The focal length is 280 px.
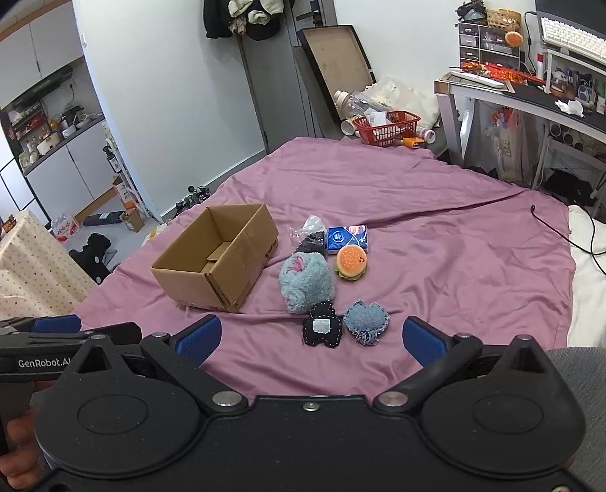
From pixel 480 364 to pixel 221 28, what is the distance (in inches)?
69.15

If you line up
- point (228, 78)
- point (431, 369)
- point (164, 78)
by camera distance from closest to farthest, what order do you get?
point (431, 369), point (164, 78), point (228, 78)

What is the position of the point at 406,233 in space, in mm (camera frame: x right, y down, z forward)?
(174, -29, 493)

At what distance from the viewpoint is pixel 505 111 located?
701mm

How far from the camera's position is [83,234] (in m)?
1.756

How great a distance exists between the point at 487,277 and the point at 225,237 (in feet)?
1.707

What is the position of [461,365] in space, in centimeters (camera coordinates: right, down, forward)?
(4.3, 3.3, 6.8)

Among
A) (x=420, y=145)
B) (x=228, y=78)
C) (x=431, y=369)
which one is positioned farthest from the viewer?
(x=228, y=78)

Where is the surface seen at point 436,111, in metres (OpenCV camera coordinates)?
(0.479, -0.529, 0.917)

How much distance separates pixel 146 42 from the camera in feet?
3.292

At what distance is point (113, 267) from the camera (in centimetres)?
134.5

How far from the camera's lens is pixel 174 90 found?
1268 millimetres

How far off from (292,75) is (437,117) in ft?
2.868

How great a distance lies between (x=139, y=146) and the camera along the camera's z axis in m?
1.259

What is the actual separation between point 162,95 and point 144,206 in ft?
2.410

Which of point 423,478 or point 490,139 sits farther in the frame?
point 490,139

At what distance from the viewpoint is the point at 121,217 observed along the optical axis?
1621mm

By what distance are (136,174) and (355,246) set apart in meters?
1.431

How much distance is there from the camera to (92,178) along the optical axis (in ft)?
6.334

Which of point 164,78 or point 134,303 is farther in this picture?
point 164,78

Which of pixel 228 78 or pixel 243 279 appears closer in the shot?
pixel 243 279

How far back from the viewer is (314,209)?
613 mm

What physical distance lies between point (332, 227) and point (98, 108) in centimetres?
272.0
